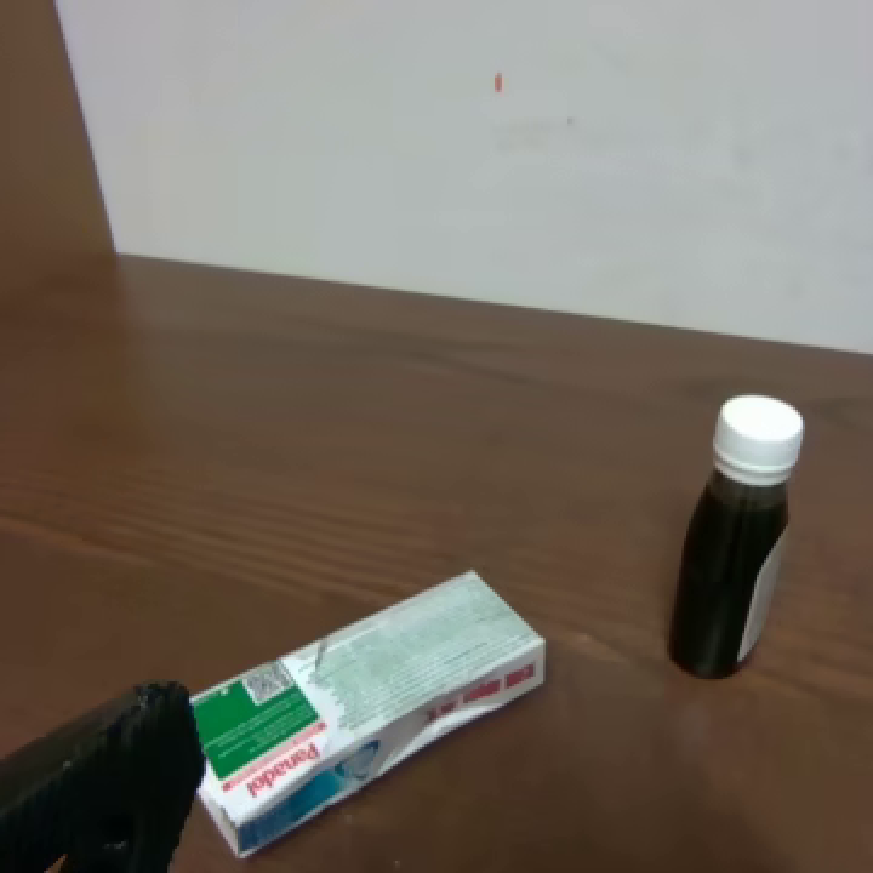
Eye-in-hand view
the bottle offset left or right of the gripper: right by 0.066 m
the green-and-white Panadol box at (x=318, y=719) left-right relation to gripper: left
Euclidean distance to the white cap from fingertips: 0.194 m
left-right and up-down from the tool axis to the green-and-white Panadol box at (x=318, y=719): left by 0.076 m; down by 0.122 m
